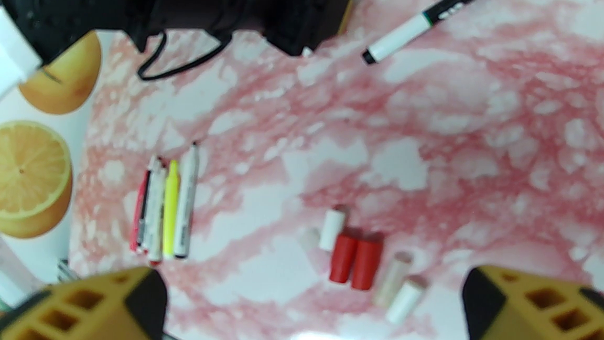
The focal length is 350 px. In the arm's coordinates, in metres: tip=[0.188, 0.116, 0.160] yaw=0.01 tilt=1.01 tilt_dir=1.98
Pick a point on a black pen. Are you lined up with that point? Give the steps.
Black pen: pixel (455, 1)
Spot straight below the gripper: (442, 274)
Offset right in the image ≈ 0.047 m
Offset up in the image ≈ 0.207 m
Image right, in the arm's axes = (cos(yaw), sin(yaw)) = (cos(0.01), sin(0.01)) = (1.000, 0.010)
Image up, in the arm's axes = (-sin(yaw), cos(yaw)) = (-0.010, 1.000)
Move = offset right × image right + offset up × image up = 0.047 × (1.000, 0.010) + 0.207 × (-0.010, 1.000) = (0.045, 0.207) m
New position = tip + move = (0.188, 0.116) + (0.045, 0.207) = (0.233, 0.323) m
Distance to move = √(0.045² + 0.207²) = 0.212 m
Lined up (within 0.02 m)? 0.212 ≥ 0.02, so no
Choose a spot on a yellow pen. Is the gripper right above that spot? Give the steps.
Yellow pen: pixel (173, 175)
Spot straight below the gripper: (442, 274)
Offset right in the image ≈ -0.296 m
Offset up in the image ≈ 0.114 m
Image right, in the arm's axes = (cos(yaw), sin(yaw)) = (cos(0.01), sin(0.01)) = (1.000, 0.010)
Image up, in the arm's axes = (-sin(yaw), cos(yaw)) = (-0.010, 1.000)
Move = offset right × image right + offset up × image up = -0.296 × (1.000, 0.010) + 0.114 × (-0.010, 1.000) = (-0.297, 0.111) m
New position = tip + move = (0.188, 0.116) + (-0.297, 0.111) = (-0.109, 0.227) m
Distance to move = √((-0.297)² + 0.111²) = 0.317 m
Lined up (within 0.02 m)? 0.317 ≥ 0.02, so no
